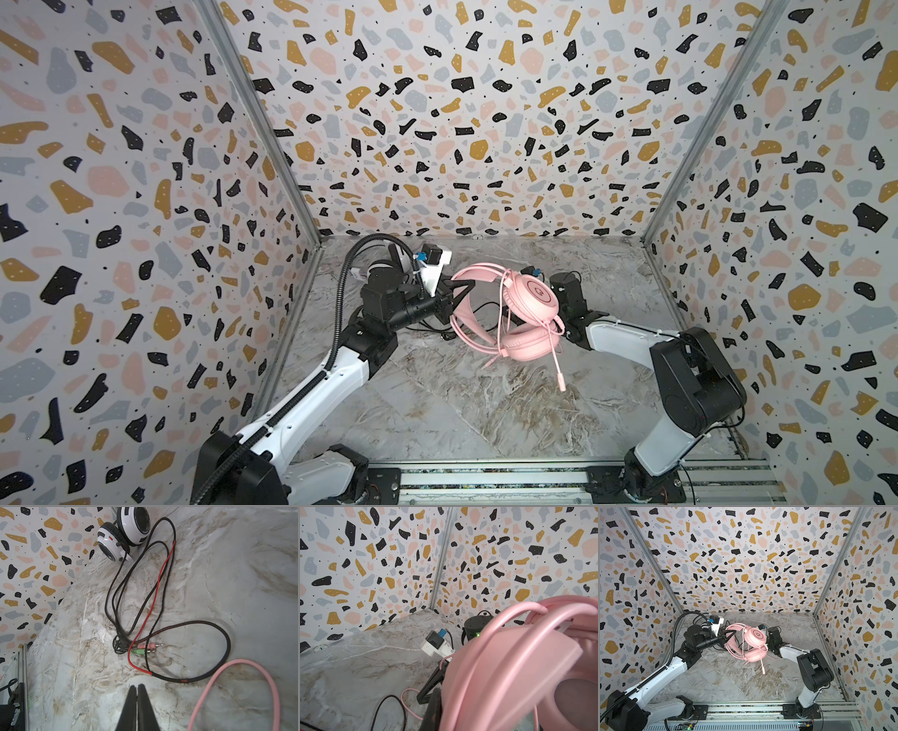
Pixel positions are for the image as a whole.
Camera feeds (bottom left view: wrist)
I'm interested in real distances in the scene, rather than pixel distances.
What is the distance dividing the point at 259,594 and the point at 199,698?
0.491 feet

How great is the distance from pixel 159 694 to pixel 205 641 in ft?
0.32

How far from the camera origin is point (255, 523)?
0.24 meters

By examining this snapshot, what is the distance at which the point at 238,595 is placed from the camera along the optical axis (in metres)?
0.20

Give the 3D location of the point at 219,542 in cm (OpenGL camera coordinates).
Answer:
(12.9, 13.3, -25.7)

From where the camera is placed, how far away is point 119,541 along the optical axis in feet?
1.10

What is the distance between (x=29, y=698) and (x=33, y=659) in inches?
5.57

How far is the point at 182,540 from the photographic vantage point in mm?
309

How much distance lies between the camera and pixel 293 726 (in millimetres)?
137

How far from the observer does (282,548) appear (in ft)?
0.66

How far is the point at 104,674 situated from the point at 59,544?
0.56 meters

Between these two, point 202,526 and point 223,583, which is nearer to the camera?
point 223,583

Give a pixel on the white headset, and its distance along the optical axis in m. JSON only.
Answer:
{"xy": [129, 532], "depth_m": 0.331}

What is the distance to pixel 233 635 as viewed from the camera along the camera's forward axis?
0.615 ft

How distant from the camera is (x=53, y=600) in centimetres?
58.4

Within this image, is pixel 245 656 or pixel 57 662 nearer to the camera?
pixel 245 656

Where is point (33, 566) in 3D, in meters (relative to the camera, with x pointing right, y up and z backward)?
(-0.468, 0.200, -0.492)

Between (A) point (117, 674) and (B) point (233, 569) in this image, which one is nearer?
(B) point (233, 569)
